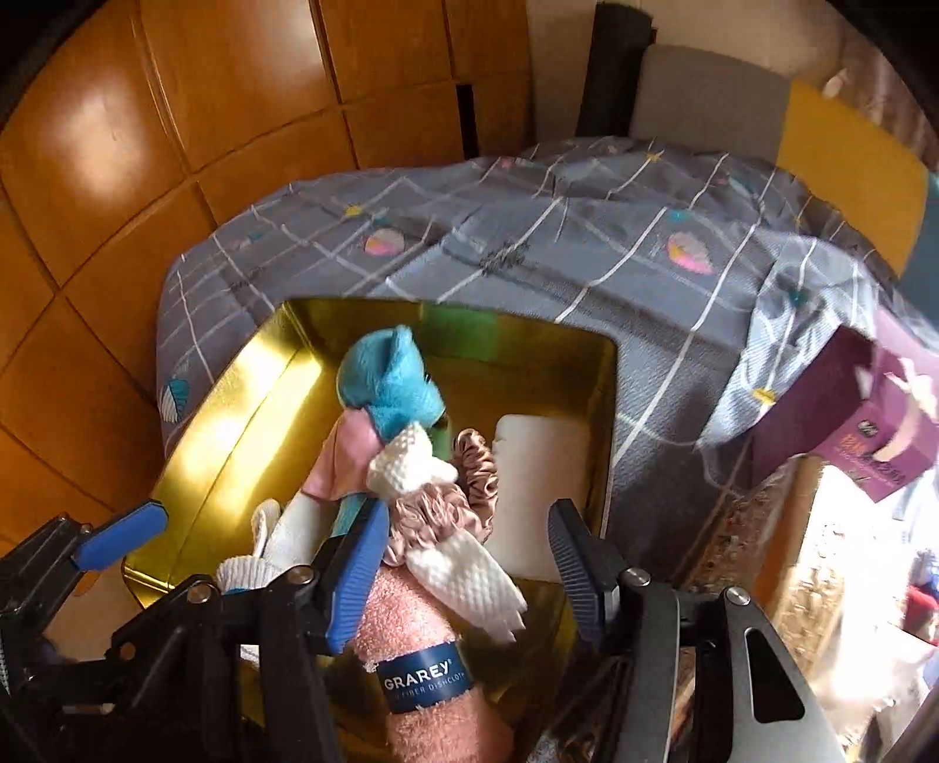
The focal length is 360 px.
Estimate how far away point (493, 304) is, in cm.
31.9
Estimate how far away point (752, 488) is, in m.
0.188
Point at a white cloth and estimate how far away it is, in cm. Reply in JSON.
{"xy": [458, 570], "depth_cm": 14.9}
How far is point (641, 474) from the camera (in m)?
0.208
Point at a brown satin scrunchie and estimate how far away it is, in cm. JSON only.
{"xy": [474, 462], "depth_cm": 19.0}
